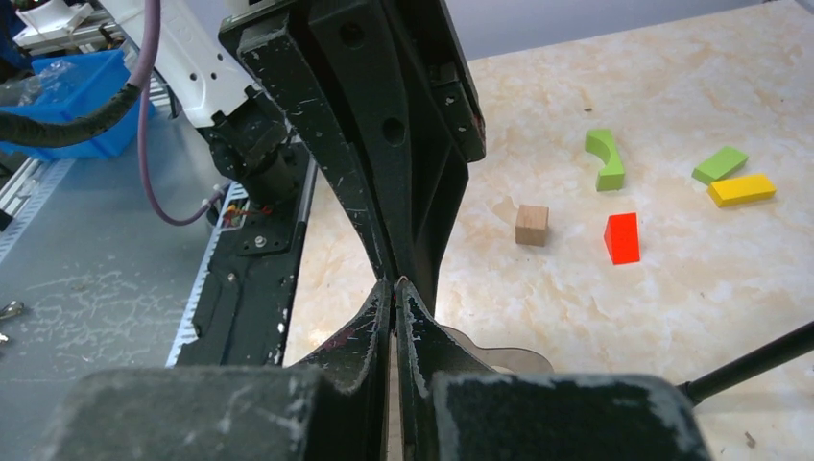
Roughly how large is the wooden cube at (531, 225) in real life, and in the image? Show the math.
Real span ≈ 4.0 cm
Opposite edges: (530, 244), (533, 206)
Apparent span = sqrt((533 - 530)^2 + (244 - 206)^2) = 38 px
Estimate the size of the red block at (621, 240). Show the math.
Real span ≈ 4.7 cm
Opposite edges: (619, 215), (623, 263)
Apparent span = sqrt((623 - 619)^2 + (263 - 215)^2) = 48 px
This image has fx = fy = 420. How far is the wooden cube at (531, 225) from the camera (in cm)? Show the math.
Depth = focal length * real span / apparent span = 420 * 4.0 / 38 = 44.2 cm
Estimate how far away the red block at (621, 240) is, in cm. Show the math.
Depth = focal length * real span / apparent span = 420 * 4.7 / 48 = 41.1 cm
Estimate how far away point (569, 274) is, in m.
0.409
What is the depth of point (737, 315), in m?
0.352
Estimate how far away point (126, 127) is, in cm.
71.7
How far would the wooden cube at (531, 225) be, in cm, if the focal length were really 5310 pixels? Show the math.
Depth = focal length * real span / apparent span = 5310 * 4.0 / 38 = 558.9 cm
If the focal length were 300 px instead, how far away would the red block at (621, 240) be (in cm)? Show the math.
Depth = focal length * real span / apparent span = 300 * 4.7 / 48 = 29.4 cm
